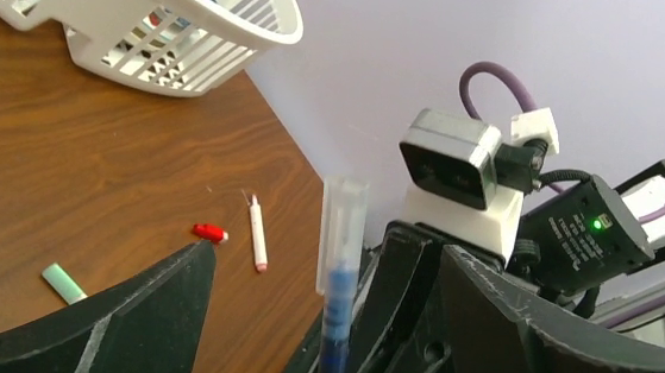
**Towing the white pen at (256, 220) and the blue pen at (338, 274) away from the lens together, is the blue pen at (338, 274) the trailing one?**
yes

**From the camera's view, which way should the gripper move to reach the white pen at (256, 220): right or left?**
left

